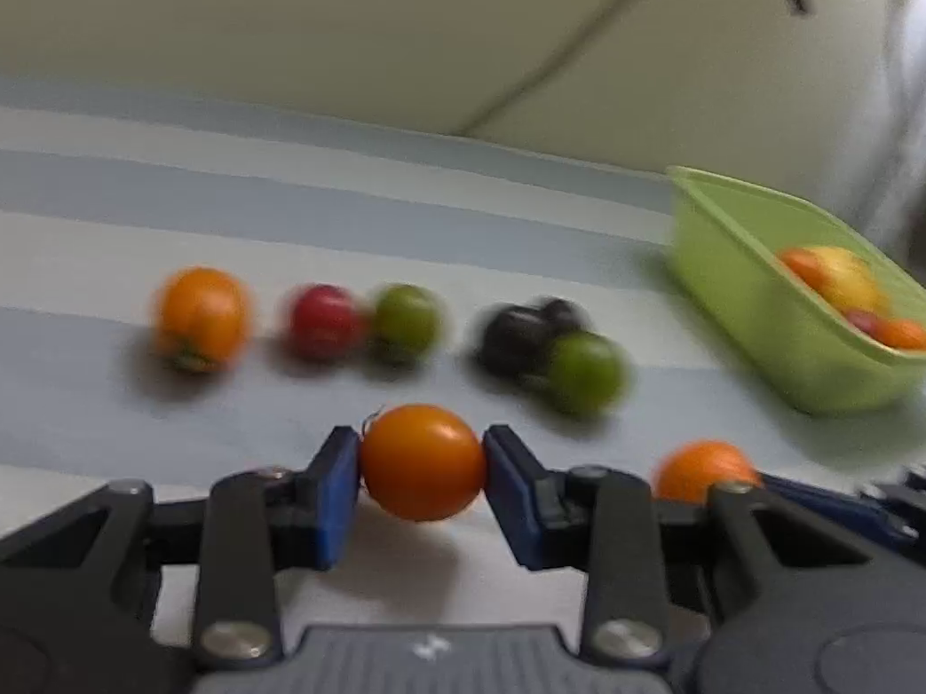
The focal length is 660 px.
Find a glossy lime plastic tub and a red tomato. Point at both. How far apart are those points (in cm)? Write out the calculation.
Glossy lime plastic tub: pixel (821, 374), depth: about 25.9 cm
Red tomato: pixel (323, 325), depth: about 20.0 cm
Difference across the image: about 21.0 cm
Depth difference = 25.9 - 20.0 = 5.9 cm
Total distance = sqrt(difference across the image^2 + depth difference^2) = sqrt(21.0^2 + 5.9^2) = 21.8 cm
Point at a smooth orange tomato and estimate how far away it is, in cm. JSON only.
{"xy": [698, 465], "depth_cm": 15.6}
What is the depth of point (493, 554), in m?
0.168
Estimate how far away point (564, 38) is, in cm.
45.3
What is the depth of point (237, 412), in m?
0.182
